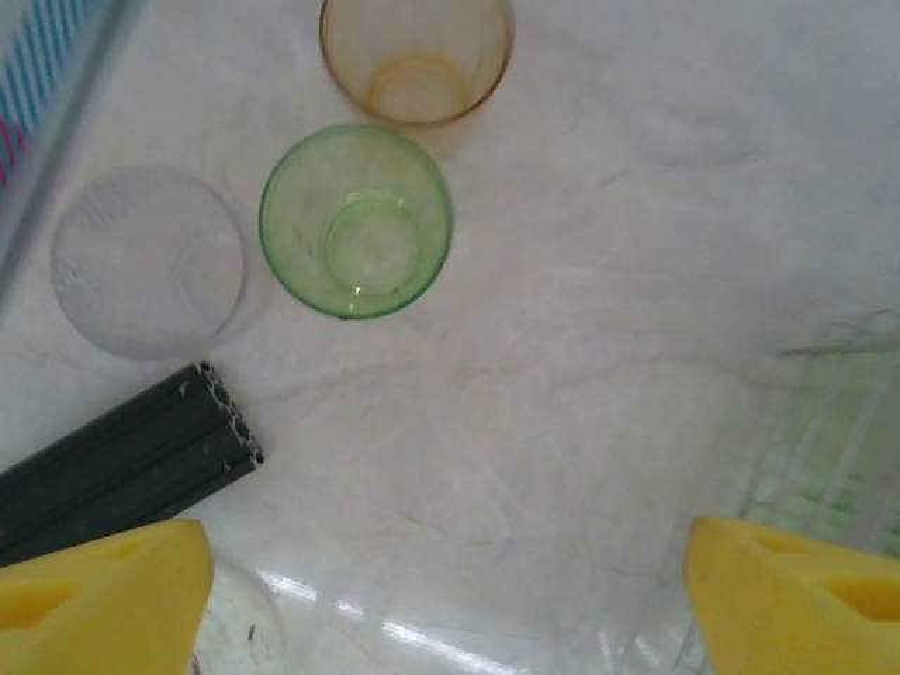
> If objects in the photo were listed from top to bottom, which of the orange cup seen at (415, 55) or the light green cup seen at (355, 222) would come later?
The light green cup.
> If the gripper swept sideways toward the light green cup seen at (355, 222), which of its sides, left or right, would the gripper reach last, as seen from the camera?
Left.
